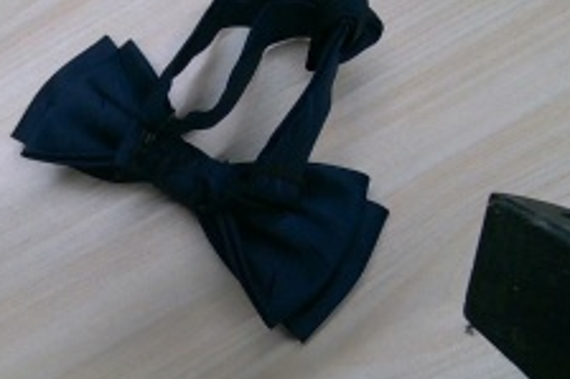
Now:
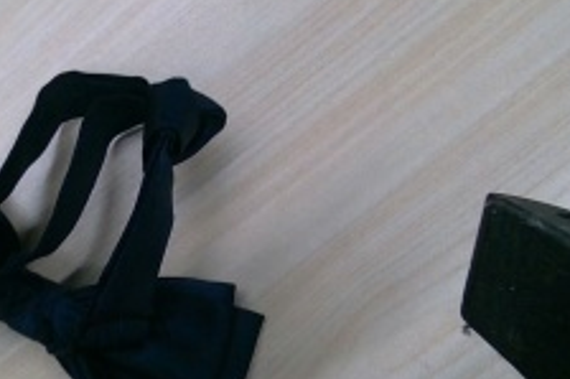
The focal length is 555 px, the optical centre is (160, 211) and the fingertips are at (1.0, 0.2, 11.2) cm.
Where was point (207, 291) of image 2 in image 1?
[346, 178]
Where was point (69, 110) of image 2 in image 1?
[235, 15]
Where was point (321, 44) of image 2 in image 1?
out of view
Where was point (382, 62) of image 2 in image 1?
[518, 12]
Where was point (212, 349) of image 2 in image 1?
[345, 229]
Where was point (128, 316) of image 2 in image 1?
[285, 180]
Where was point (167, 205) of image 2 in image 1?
[327, 100]
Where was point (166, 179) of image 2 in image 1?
[331, 74]
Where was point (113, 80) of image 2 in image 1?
out of view
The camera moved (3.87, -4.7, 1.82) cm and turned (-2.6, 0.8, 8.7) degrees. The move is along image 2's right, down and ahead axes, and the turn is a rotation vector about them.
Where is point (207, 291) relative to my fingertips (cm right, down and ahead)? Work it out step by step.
Same point in image 1: (346, 178)
Lens distortion: small
With the camera's turn undone = (346, 178) rotated by (2.6, -0.8, -8.7) degrees = (329, 126)
Parallax in y = 126 - 291 = -165 px
Pixels from centre = 126 - 211 = -85 px
Depth = (focal length * move down - pixels from centre * move ahead) / parallax = (555 * (-4.7) - (-85) * 1.82) / (-165) = (-2608.5 - (-154.7)) / (-165) = -2453.8 / (-165) = 14.9 cm
Right of the camera = (x - centre x) * depth / focal length = (207 - 160) * 14.9 / 555 = 1.3 cm
Down from the camera = (y - centre y) * depth / focal length = (291 - 211) * 14.9 / 555 = 2.1 cm
Offset = (right, down, depth) - fingertips = (1.3, 2.1, 14.9) - (1.0, 0.2, 11.2) = (0.3, 1.9, 3.7) cm
Would closing now pinch that exact spot? no
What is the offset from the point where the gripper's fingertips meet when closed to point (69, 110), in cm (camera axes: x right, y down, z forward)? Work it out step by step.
Same point in image 1: (235, 15)
Lens distortion: small
With the camera's turn undone = (235, 15) rotated by (2.6, -0.8, -8.7) degrees = (196, -22)
Parallax in y = -22 - 110 = -132 px
Pixels from centre = -22 - 211 = -233 px
Depth = (focal length * move down - pixels from centre * move ahead) / parallax = (555 * (-4.7) - (-233) * 1.82) / (-132) = (-2608.5 - (-424.06)) / (-132) = -2184.44 / (-132) = 16.5 cm
Right of the camera = (x - centre x) * depth / focal length = (69 - 160) * 16.5 / 555 = -2.7 cm
Down from the camera = (y - centre y) * depth / focal length = (110 - 211) * 16.5 / 555 = -3.0 cm
Offset = (right, down, depth) - fingertips = (-2.7, -3.0, 16.5) - (1.0, 0.2, 11.2) = (-3.7, -3.2, 5.3) cm
Would closing now pinch that exact spot? no
